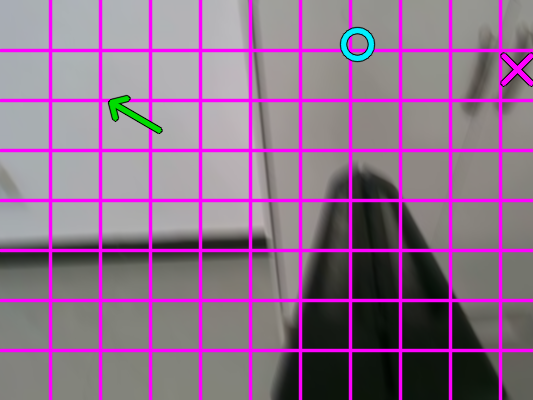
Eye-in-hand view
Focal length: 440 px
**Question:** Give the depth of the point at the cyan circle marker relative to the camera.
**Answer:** 398 mm

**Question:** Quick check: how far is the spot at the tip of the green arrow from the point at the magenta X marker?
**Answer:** 628 mm

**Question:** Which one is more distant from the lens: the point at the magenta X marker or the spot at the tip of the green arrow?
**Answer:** The spot at the tip of the green arrow

